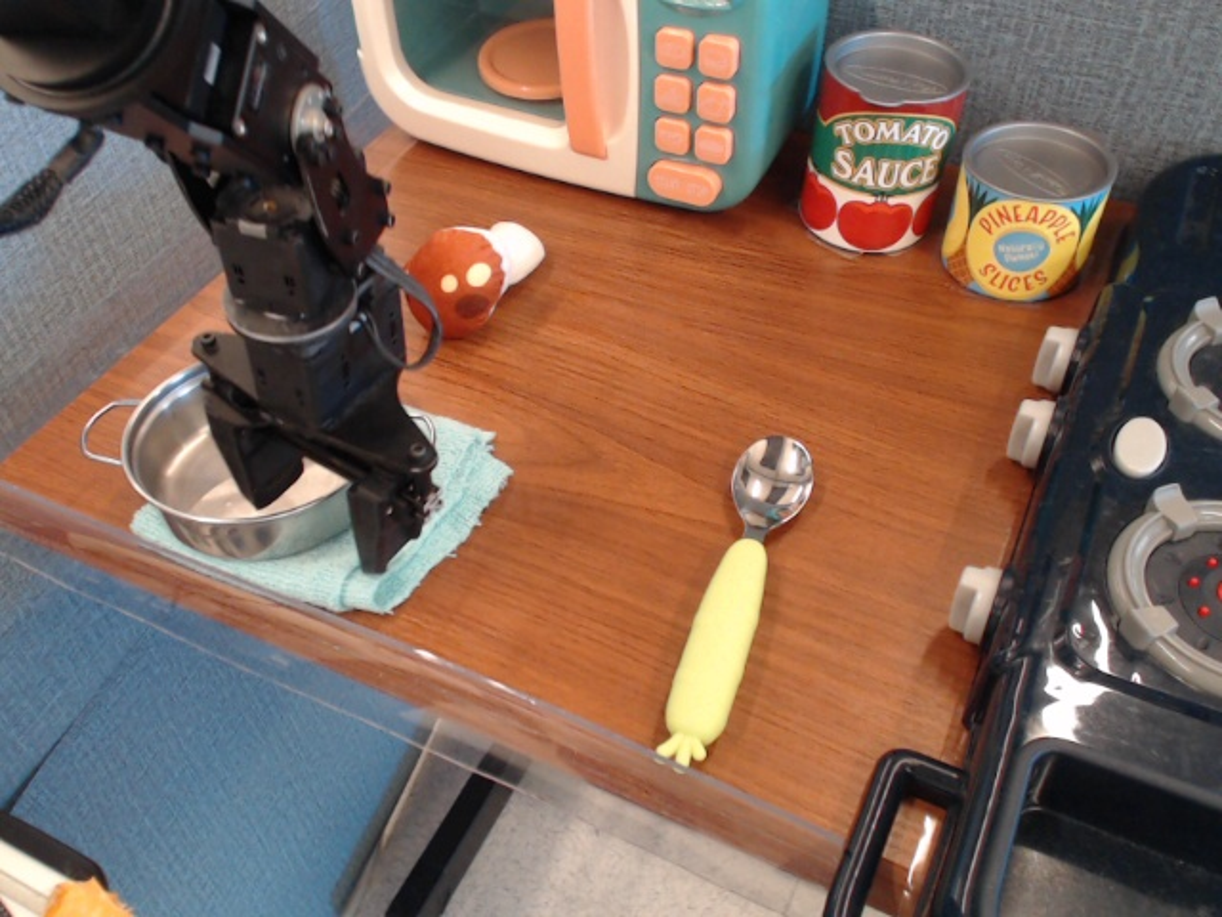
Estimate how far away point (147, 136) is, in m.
0.28
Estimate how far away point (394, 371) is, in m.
0.40
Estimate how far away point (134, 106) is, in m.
0.24
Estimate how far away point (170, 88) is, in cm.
25.1
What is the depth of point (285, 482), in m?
0.45
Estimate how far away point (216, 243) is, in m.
0.35
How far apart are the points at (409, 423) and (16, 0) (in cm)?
19.9
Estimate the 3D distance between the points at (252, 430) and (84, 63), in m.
0.21
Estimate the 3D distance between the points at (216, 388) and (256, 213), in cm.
10.1
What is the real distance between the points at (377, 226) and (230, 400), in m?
0.10
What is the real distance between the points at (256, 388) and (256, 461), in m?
0.05
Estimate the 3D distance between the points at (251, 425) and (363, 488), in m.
0.06
